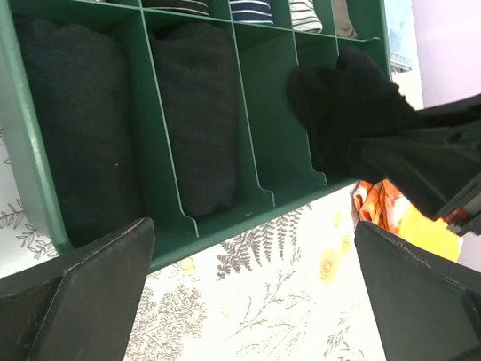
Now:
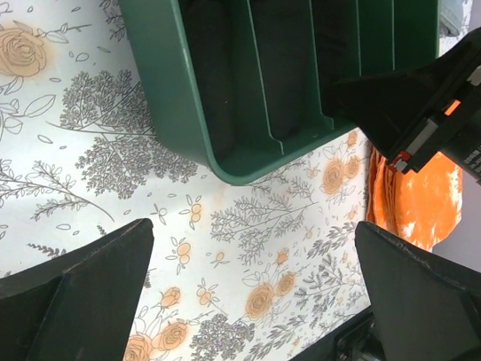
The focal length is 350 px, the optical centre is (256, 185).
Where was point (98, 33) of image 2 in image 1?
hidden
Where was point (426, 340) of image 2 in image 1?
on the gripper
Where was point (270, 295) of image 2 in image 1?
out of view
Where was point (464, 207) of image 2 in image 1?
hidden
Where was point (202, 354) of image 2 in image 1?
out of view
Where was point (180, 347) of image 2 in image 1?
out of view
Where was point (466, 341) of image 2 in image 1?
on the gripper
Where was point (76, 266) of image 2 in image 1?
on the gripper
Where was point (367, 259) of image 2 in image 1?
on the gripper
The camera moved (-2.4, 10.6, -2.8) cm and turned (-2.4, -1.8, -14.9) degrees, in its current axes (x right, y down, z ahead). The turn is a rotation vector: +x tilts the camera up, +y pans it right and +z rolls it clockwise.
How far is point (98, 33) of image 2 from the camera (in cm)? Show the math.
In image 1: hidden, so can't triangulate
Depth by eye ≈ 22.2 cm
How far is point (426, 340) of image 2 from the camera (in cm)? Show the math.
In image 1: it moves with the camera, so can't triangulate
Depth by eye ≈ 8.8 cm
